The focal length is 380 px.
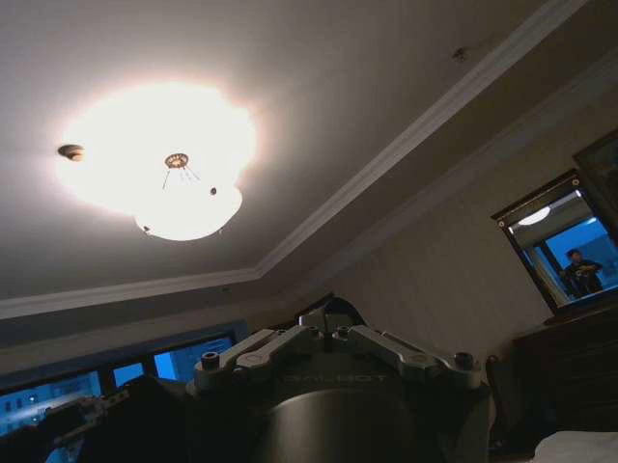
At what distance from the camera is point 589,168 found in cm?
286.8

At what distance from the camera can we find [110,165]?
2.030 metres

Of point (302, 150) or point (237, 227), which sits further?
point (237, 227)

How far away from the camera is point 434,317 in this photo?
12.850 ft

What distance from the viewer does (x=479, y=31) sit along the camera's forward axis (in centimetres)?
217.3

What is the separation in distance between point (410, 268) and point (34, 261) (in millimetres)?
3383

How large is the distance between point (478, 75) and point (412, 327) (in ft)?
8.561

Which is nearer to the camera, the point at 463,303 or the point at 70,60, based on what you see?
the point at 70,60

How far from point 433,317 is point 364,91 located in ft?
8.488

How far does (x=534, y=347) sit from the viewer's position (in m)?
2.804

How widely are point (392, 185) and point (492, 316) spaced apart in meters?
1.527

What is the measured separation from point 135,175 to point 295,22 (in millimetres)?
1225

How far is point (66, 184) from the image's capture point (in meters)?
2.032

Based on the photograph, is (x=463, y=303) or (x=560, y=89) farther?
(x=463, y=303)

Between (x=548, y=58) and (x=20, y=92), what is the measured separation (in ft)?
9.769

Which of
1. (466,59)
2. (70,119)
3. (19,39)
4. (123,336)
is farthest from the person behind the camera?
(123,336)

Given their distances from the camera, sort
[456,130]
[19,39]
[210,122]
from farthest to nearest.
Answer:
[456,130]
[210,122]
[19,39]

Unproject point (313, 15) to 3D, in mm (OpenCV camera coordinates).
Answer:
(38, -971, 1665)

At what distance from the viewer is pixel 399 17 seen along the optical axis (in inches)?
73.35

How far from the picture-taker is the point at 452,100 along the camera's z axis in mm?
2645

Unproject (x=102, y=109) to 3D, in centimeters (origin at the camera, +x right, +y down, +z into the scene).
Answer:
(-90.9, -56.3, 168.7)

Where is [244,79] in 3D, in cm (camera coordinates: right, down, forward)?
(-29.5, -76.1, 184.7)

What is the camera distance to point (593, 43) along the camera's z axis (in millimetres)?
2524
